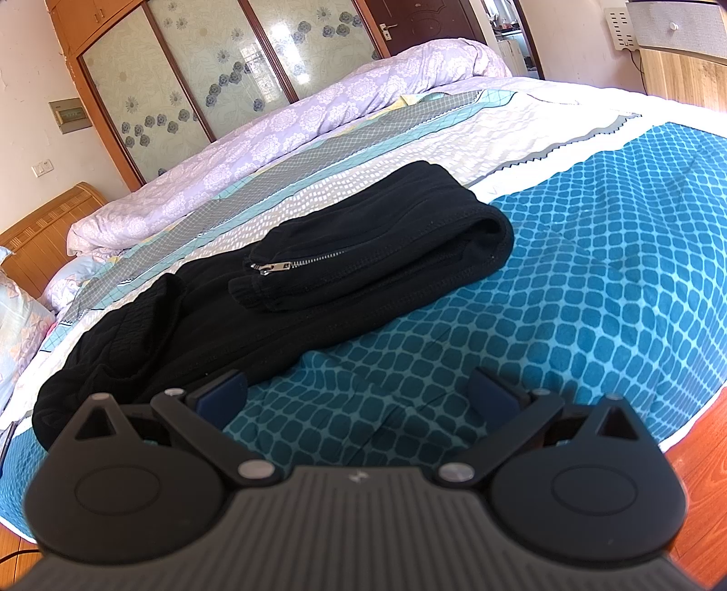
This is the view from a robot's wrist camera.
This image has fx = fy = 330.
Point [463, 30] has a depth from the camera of 1.98 m.
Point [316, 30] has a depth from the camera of 1.72 m.
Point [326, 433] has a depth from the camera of 0.14 m.
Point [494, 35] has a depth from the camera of 2.08 m.
